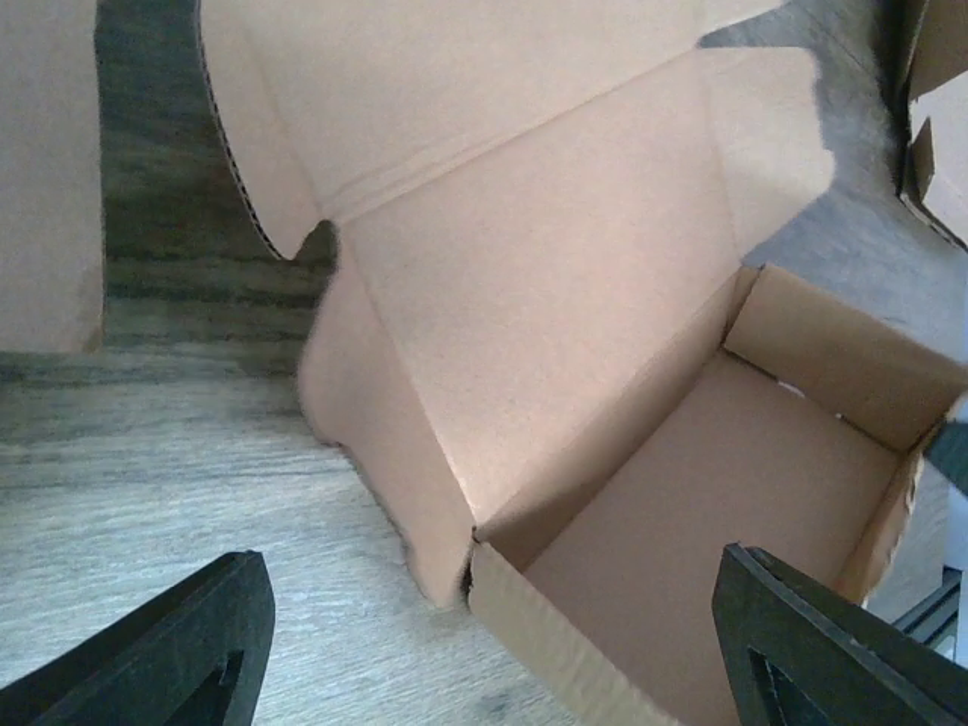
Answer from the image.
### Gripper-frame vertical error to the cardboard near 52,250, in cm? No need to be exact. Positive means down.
-5

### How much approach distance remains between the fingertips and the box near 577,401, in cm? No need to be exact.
10

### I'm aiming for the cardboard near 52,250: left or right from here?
left

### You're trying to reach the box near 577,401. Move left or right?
right

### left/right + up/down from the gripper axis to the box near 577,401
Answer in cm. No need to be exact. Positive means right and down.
[3, 2]

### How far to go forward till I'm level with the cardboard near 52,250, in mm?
24

